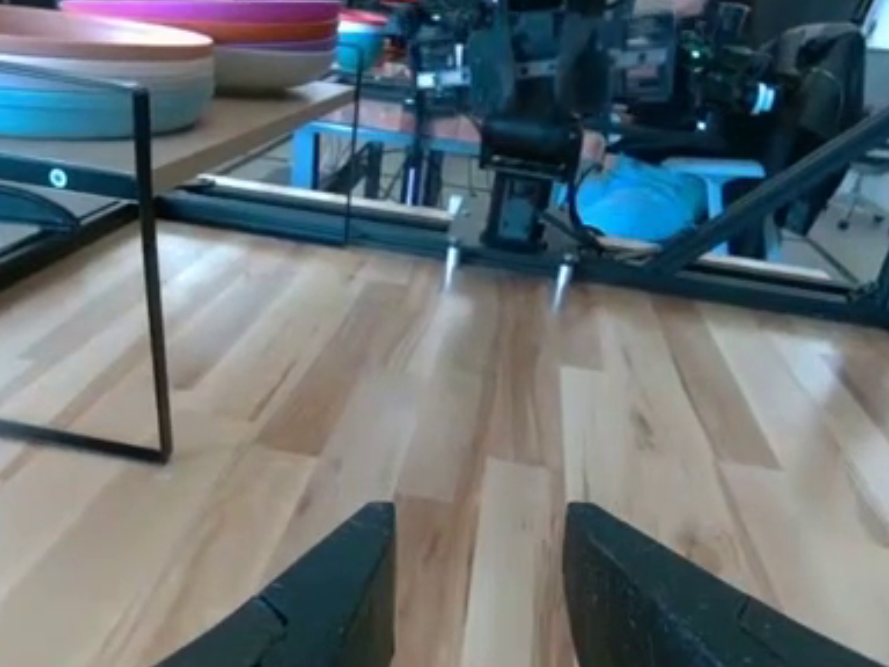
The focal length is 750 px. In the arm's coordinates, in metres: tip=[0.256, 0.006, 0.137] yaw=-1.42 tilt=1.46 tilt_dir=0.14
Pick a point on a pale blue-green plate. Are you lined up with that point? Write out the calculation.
Pale blue-green plate: at (1, 77)
Where the gripper would land if lowered straight down: below the image
Offset right in the image: about -0.191 m
Offset up in the image: about 0.253 m
Image right, in the arm's axes = (cos(yaw), sin(yaw)) = (cos(-1.42), sin(-1.42)) = (0.150, -0.989)
Image up, in the arm's axes = (-sin(yaw), cos(yaw)) = (0.989, 0.150)
Move = offset right * image right + offset up * image up = -0.191 * (0.150, -0.989) + 0.253 * (0.989, 0.150) = (0.222, 0.227) m
New position = tip + move = (0.256, 0.006) + (0.222, 0.227) = (0.478, 0.233) m
Length of the move = sqrt(0.222^2 + 0.227^2) = 0.318 m
Lined up (within 0.02 m)? 0.318 >= 0.02, so no
